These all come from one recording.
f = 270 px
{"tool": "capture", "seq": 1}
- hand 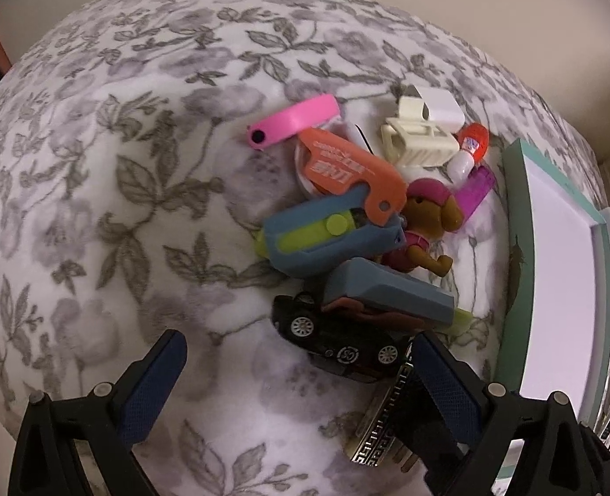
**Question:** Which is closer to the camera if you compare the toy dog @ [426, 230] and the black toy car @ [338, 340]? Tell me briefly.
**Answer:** Pretty sure it's the black toy car.

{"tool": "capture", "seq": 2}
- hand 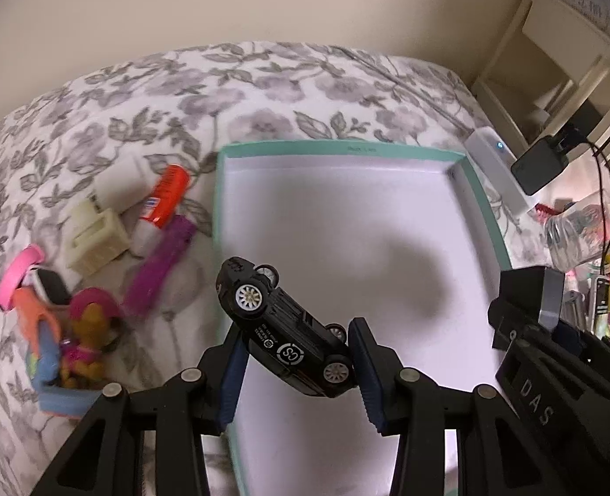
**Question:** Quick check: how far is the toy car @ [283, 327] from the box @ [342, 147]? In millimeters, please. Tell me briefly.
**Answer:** Looks like 164 mm.

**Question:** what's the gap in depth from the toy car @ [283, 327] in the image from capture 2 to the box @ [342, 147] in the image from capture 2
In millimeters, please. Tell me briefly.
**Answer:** It's 113 mm deeper.

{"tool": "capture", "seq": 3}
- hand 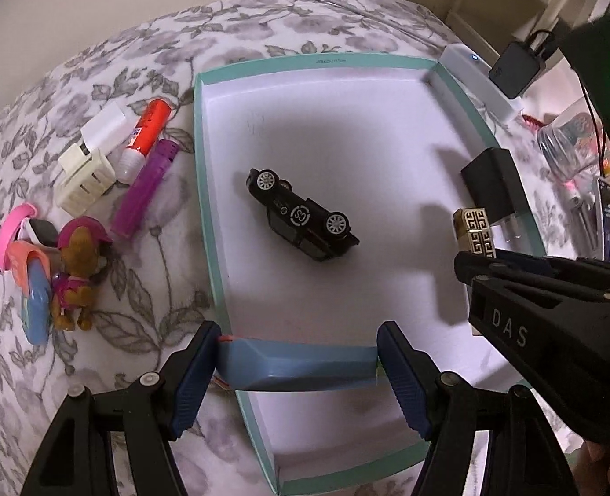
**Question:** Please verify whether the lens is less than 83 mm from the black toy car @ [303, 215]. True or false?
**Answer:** false

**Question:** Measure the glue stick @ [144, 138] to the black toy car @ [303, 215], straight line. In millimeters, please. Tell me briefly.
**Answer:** Best guess: 141 mm.

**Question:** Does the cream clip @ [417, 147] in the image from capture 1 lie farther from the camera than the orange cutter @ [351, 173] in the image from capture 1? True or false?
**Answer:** true

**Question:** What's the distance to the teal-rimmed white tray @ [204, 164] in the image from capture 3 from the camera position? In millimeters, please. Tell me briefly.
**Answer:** Roughly 156 mm.

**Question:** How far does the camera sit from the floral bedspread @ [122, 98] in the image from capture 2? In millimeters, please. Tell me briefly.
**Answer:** 245 mm from the camera.

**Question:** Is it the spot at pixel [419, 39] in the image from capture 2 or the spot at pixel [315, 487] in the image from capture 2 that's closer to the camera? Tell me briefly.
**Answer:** The spot at pixel [315, 487] in the image from capture 2 is closer to the camera.

